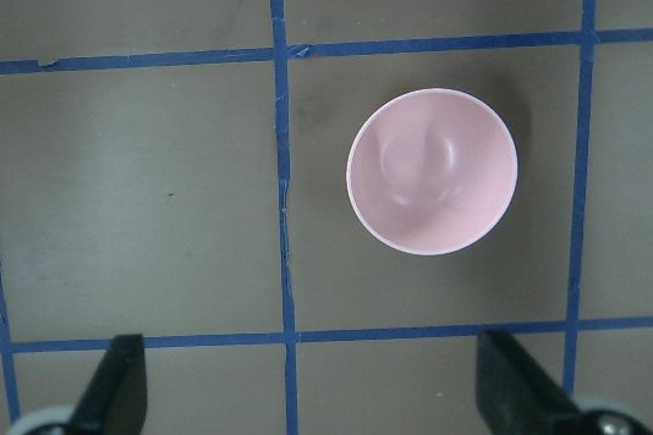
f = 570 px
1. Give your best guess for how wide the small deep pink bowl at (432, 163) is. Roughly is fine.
12 cm
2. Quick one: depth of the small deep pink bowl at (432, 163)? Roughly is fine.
45 cm
